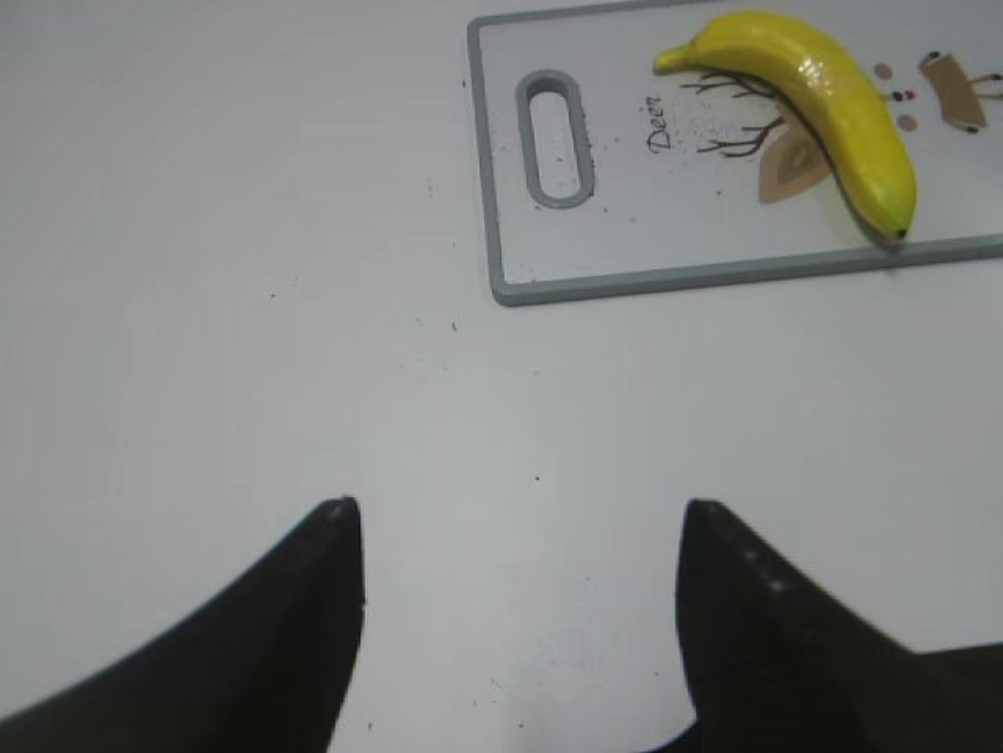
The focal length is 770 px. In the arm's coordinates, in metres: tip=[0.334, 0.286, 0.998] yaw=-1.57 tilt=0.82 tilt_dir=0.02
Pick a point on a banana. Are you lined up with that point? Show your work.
Banana: pixel (774, 47)
Where the gripper would land if lowered vertically: (518, 677)
Error right in the picture ≈ 0.149 m
Error up in the picture ≈ 0.340 m
Picture right, in the arm's axes = (cos(yaw), sin(yaw)) = (cos(-1.57), sin(-1.57)) = (0.001, -1.000)
Picture up, in the arm's axes = (-sin(yaw), cos(yaw)) = (1.000, 0.001)
Move = error right · picture right + error up · picture up = 0.149 · (0.001, -1.000) + 0.340 · (1.000, 0.001) = (0.340, -0.149) m
Goal = tip + move = (0.334, 0.286) + (0.340, -0.149) = (0.674, 0.137) m
Length of the move = √(0.340² + (-0.149)²) = 0.371 m
Lined up (within 0.02 m)? 0.371 ≥ 0.02, so no
